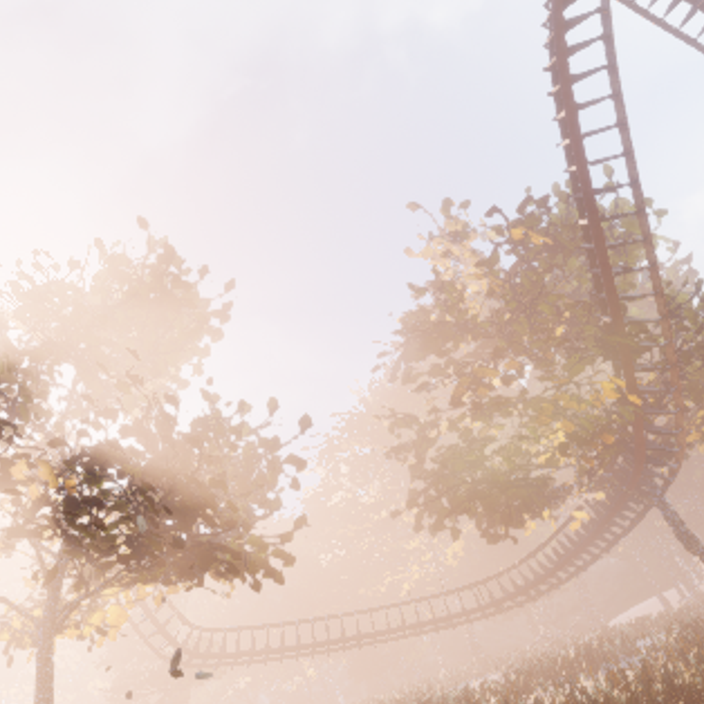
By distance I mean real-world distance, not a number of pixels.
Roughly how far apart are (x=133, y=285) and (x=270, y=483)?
21.8 ft

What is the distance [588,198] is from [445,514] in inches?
502

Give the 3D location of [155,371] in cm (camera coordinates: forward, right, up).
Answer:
(1913, -544, -53)

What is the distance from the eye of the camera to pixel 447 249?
37.7m

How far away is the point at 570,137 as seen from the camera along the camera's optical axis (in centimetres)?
2321

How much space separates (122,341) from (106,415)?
14.1 ft

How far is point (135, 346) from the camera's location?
65.0 feet

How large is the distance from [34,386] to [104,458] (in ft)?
17.9

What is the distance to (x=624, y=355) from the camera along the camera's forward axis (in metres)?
25.1

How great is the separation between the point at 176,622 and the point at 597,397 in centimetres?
3601

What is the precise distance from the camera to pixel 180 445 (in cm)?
1589

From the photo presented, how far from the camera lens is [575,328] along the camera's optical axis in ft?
99.5

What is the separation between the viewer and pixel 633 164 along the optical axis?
22.9 meters

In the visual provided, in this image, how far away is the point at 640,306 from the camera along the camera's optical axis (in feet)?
268

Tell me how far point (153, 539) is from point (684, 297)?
23.3 m

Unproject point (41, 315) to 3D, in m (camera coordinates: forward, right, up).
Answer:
(17.66, -8.01, 0.93)

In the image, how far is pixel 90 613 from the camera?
20.5m

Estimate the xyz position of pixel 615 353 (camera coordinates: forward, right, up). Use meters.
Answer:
(26.60, 9.19, -0.06)
